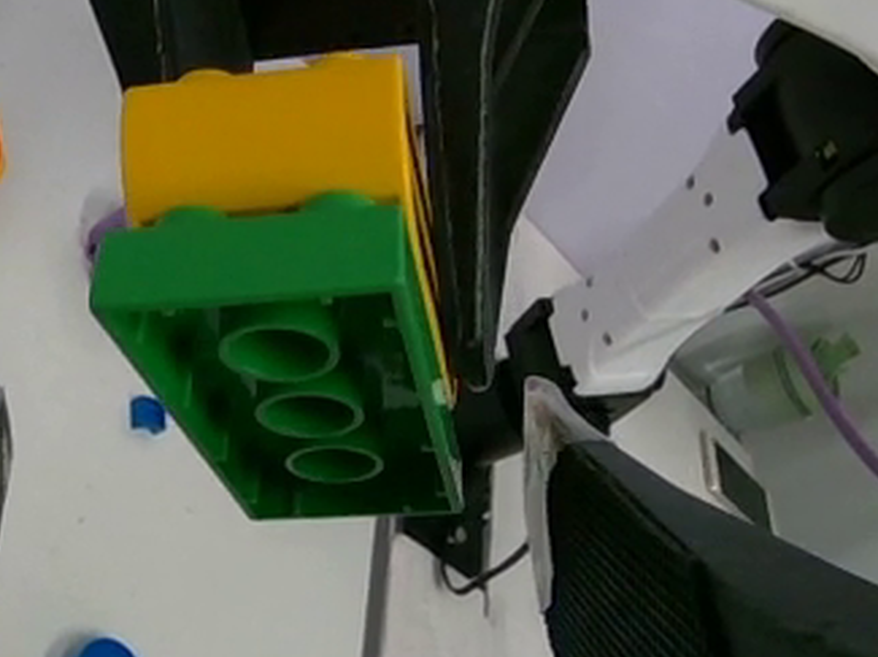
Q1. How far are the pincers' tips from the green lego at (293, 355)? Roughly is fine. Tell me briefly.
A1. The fingertips are 3 cm from the green lego at (293, 355).

